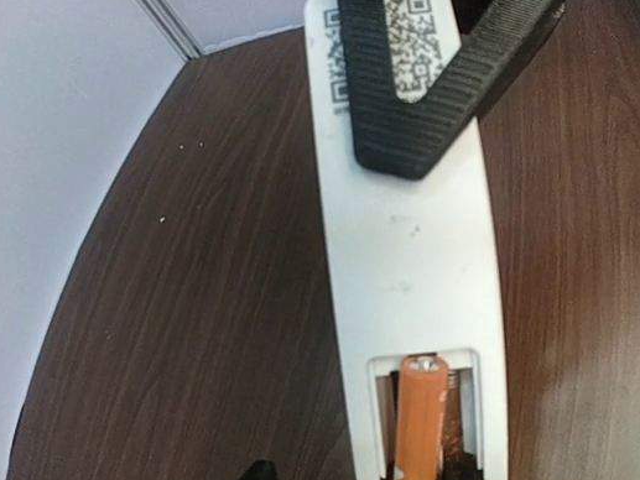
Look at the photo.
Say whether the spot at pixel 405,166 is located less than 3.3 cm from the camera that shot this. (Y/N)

N

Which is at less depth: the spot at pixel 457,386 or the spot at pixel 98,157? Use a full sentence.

In the comparison between the spot at pixel 457,386 and the spot at pixel 98,157, the closer to the camera is the spot at pixel 457,386.

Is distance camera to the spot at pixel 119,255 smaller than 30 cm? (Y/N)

N

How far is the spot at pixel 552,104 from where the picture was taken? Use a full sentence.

The spot at pixel 552,104 has a depth from the camera of 31 cm.

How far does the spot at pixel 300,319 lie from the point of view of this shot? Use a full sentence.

From where the picture was taken, the spot at pixel 300,319 is about 30 cm away.

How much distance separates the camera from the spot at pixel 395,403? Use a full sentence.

The spot at pixel 395,403 sits 9 cm from the camera.

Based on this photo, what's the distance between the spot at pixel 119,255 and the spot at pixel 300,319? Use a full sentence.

The vector from the spot at pixel 119,255 to the spot at pixel 300,319 has a length of 27 cm.

